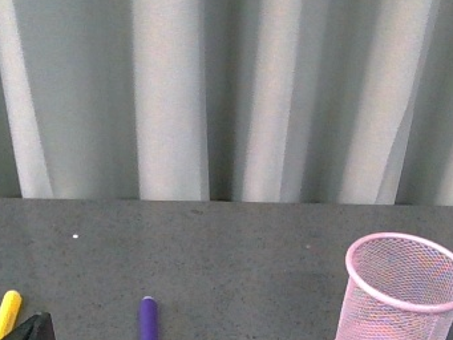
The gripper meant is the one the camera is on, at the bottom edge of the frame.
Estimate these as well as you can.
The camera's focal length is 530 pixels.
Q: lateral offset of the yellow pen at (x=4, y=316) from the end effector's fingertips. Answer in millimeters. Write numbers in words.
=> left one hundred eighty-eight millimetres
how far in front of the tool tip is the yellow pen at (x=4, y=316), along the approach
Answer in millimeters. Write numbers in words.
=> two hundred seventy-four millimetres
